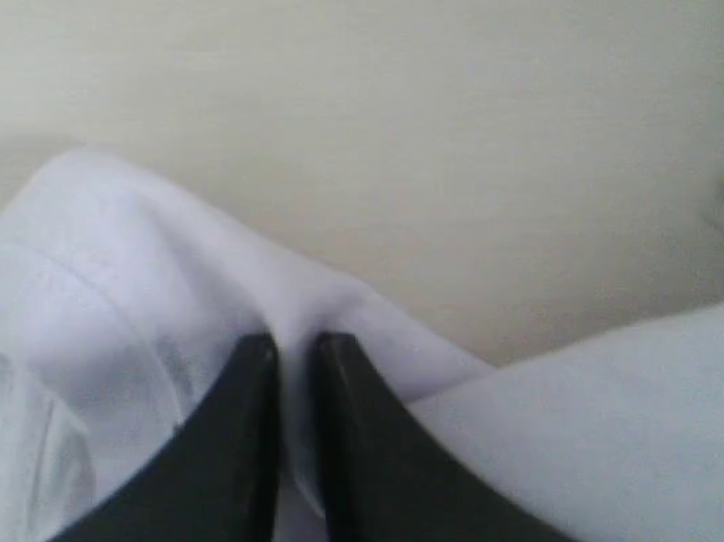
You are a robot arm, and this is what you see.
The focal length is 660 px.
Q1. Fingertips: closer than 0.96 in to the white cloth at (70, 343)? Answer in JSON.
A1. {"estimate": false}

